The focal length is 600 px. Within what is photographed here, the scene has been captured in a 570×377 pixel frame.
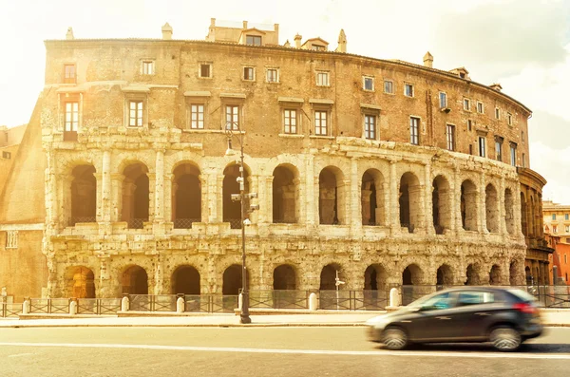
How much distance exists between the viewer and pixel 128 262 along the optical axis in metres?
33.1

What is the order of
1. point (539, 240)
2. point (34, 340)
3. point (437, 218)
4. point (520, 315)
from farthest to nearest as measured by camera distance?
point (539, 240)
point (437, 218)
point (34, 340)
point (520, 315)

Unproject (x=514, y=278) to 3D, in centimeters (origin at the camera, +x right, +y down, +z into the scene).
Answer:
(1730, 681, 4544)

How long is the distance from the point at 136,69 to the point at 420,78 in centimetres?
1805

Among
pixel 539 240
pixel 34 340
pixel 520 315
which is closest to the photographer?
pixel 520 315

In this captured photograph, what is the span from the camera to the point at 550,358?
10984 mm

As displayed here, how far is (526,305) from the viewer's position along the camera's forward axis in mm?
12250

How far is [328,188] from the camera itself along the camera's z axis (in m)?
38.5

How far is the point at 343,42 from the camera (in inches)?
1548

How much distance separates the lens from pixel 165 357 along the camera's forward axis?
1225cm

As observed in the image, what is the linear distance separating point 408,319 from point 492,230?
33029mm

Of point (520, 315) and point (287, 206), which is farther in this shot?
point (287, 206)

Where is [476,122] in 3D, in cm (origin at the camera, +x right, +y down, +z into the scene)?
(1353, -463, 4259)

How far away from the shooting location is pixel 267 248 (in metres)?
33.9

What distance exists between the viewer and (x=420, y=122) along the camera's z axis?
39.2 m

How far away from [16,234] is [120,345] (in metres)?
24.7

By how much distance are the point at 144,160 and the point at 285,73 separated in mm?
9649

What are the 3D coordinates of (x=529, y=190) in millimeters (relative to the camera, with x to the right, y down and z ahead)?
(20608, 160, 50750)

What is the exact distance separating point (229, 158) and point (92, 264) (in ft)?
31.2

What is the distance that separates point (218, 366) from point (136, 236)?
23.1 metres

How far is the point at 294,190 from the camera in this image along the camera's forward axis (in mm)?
37250

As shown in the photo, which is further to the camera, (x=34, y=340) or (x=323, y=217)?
(x=323, y=217)

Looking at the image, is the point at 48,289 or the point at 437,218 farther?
the point at 437,218
